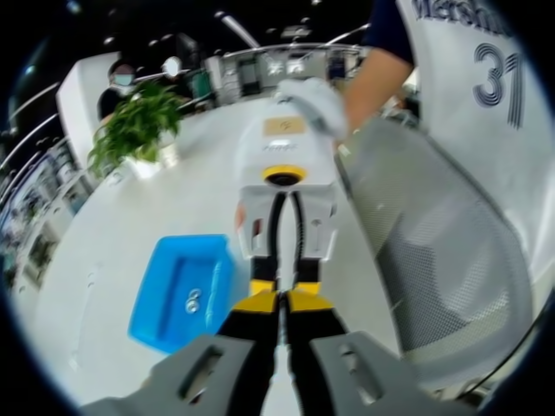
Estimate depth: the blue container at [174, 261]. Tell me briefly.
The camera is 10.3 inches from the blue container at [174, 261].

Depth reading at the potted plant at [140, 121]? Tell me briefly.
The camera is 14.0 inches from the potted plant at [140, 121].

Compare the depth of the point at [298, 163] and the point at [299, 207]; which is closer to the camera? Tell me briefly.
The point at [298, 163], by the look of it.

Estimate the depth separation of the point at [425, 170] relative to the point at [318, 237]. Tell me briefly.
It's 2.2 inches deeper.

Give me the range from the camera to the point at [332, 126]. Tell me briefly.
It's 4.4 inches away.

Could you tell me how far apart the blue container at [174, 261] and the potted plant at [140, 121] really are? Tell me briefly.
Roughly 16.0 inches.

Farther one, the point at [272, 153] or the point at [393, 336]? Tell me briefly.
I'd go with the point at [393, 336].

